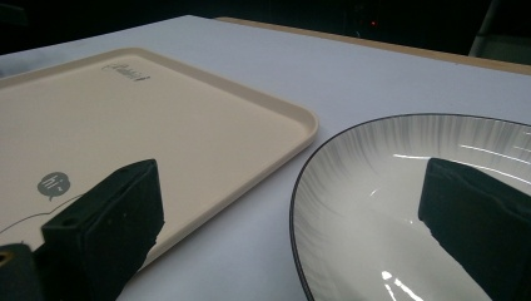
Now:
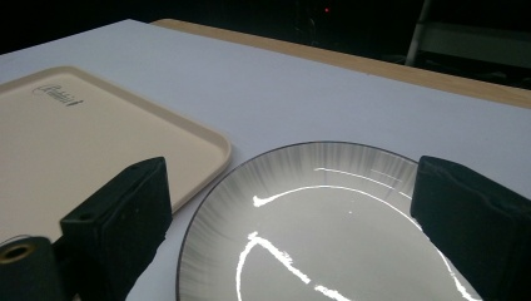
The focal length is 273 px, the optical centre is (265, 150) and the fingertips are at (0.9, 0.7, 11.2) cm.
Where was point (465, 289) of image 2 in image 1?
out of view
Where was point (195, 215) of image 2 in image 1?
[300, 177]
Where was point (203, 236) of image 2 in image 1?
[309, 204]
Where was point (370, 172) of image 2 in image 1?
[504, 148]
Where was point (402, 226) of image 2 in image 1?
out of view
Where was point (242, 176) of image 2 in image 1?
[344, 145]
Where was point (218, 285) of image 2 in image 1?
[330, 263]
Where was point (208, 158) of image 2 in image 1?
[289, 132]
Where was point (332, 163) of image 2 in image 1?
[449, 137]
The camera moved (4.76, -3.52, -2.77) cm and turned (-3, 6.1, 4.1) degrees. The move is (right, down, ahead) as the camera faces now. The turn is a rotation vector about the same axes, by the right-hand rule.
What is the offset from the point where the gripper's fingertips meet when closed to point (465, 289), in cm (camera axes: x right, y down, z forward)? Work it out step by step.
Match in image 1: out of view, so can't triangulate
Depth by eye ≈ 15.9 cm
Right of the camera ≈ 11.8 cm
Down from the camera ≈ 8.2 cm
Offset = (right, down, depth) - fingertips = (11.8, 8.2, 15.9) - (0.9, 0.7, 11.2) = (10.9, 7.5, 4.7) cm
If I closed now, would that point be between the fingertips? no
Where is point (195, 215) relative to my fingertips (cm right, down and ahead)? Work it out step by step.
Match in image 1: (300, 177)
Lens distortion: small
Without the rotation = (300, 177) rotated by (3, -6.1, -4.1) degrees = (272, 161)
Shift in x = 272 - 195 = 77 px
Pixels from centre = 272 - 265 = 7 px
Depth = (focal length · move right - pixels from centre · move ahead) / shift = (273 · 4.76 - 7 · (-2.77)) / 77 = (1299.48 - (-19.39)) / 77 = 1318.87 / 77 = 17.1 cm
Right of the camera = (x - centre x) · depth / focal length = (195 - 265) · 17.1 / 273 = -4.4 cm
Down from the camera = (y - centre y) · depth / focal length = (215 - 150) · 17.1 / 273 = 4.1 cm
Offset = (right, down, depth) - fingertips = (-4.4, 4.1, 17.1) - (0.9, 0.7, 11.2) = (-5.3, 3.4, 5.9) cm
If I closed now, would that point be between the fingertips? no
